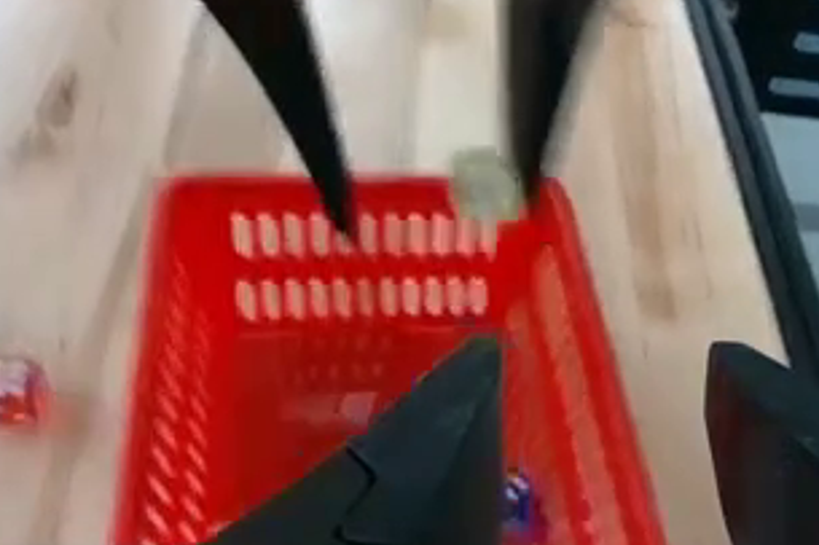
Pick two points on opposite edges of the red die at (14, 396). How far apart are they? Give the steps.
Real span ≈ 1.8 cm
Edges: (14, 358), (14, 425)
Span in the image = 425 − 358 = 67 px
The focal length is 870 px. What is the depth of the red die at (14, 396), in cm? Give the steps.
Distance = focal length × real span ÷ span in the image = 870 × 1.8 ÷ 67 = 23.4 cm
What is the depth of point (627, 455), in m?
0.20
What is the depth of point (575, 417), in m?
0.23
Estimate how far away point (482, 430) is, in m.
0.09
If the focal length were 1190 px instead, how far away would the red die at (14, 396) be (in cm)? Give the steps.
Distance = focal length × real span ÷ span in the image = 1190 × 1.8 ÷ 67 = 32.0 cm
